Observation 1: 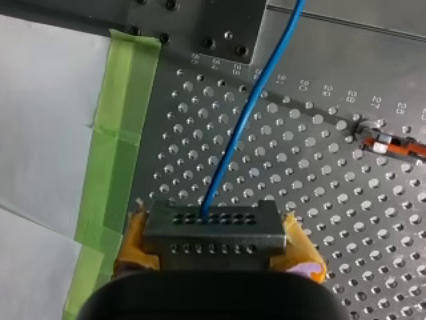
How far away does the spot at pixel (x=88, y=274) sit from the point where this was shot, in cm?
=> It's roughly 42.0cm from the lens.
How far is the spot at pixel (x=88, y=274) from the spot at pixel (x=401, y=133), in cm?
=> Looks like 33.1cm.
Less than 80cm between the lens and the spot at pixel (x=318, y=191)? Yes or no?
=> Yes
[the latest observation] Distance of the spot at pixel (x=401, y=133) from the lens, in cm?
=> Estimated at 33.4cm.
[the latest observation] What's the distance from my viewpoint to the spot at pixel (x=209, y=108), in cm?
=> Looks like 36.7cm.
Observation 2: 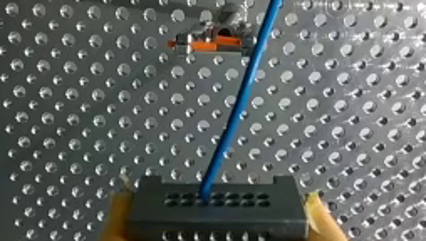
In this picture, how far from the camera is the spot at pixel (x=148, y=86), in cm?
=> Close to 37.4cm.
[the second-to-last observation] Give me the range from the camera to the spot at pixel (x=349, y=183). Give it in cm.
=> 34.8cm, roughly.
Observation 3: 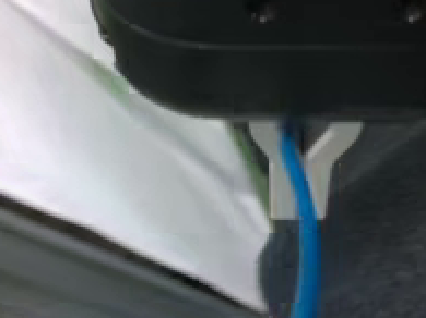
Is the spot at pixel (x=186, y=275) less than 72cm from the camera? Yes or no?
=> Yes
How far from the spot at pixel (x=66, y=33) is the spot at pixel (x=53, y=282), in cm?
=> Roughly 26.1cm.
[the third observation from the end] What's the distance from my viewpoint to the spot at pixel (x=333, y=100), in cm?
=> I'd estimate 34.3cm.
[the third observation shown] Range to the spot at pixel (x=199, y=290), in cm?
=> Its depth is about 46.1cm.
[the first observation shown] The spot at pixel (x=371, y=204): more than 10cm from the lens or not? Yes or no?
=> Yes
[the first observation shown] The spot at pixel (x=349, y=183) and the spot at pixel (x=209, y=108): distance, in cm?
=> It's about 14.0cm.
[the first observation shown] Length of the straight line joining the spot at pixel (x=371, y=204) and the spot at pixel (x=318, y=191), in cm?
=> Roughly 4.5cm.
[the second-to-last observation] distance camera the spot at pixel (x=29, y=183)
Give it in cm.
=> 40.3cm or so.
